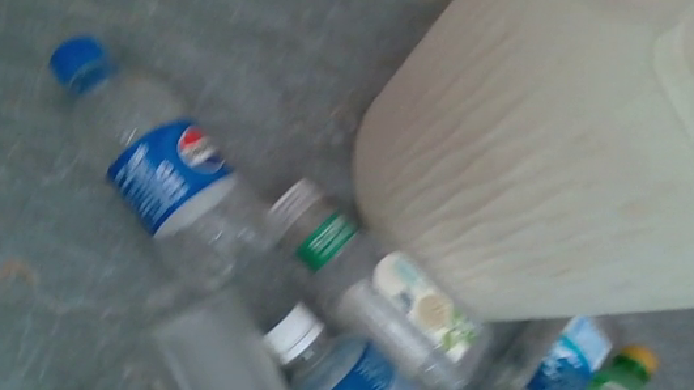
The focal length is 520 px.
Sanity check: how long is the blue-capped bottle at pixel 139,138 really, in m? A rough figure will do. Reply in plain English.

The real-world length of the blue-capped bottle at pixel 139,138 comes to approximately 0.15 metres.

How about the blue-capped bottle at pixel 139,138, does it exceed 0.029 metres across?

yes

